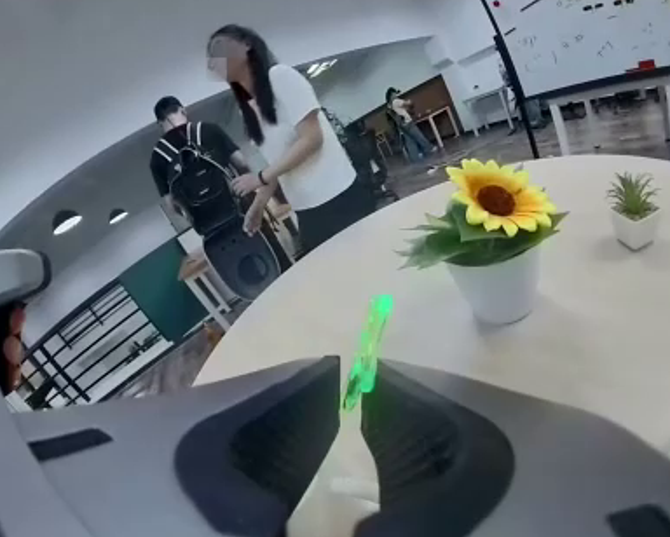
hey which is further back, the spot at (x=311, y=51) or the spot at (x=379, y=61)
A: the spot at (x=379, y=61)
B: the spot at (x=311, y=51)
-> A
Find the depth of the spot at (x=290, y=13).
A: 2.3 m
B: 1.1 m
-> A
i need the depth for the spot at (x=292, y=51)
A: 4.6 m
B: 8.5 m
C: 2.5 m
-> C
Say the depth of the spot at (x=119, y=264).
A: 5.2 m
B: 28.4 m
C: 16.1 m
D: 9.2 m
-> A
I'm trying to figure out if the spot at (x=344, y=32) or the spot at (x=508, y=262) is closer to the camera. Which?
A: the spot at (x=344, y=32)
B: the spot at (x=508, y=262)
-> B
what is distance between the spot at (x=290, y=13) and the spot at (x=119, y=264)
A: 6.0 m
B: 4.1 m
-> A
